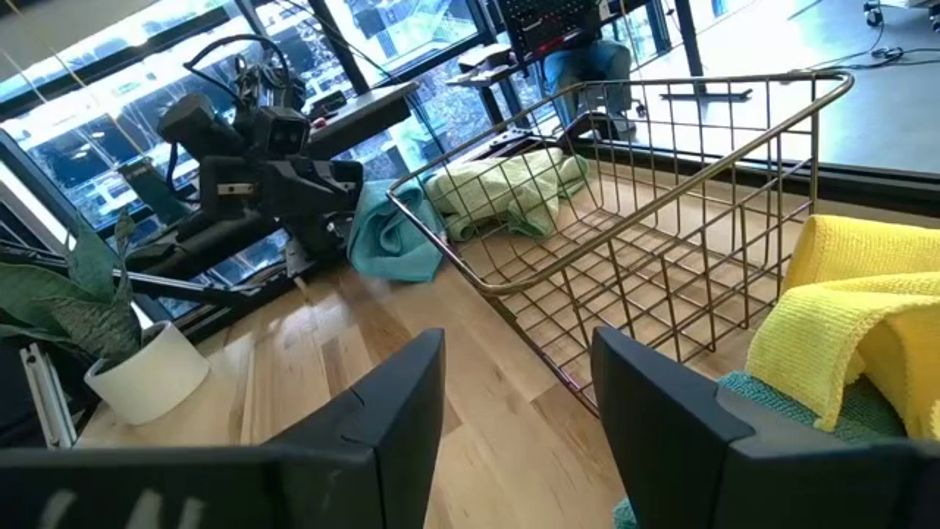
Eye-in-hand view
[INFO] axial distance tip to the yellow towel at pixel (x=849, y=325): 0.054m.
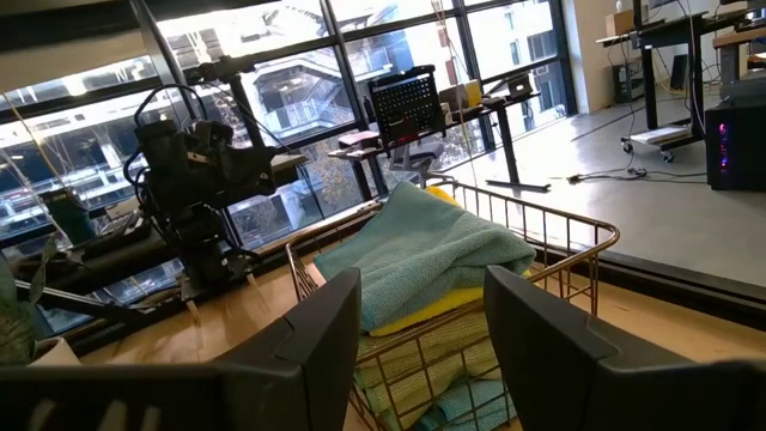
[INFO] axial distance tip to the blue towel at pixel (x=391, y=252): 0.237m.
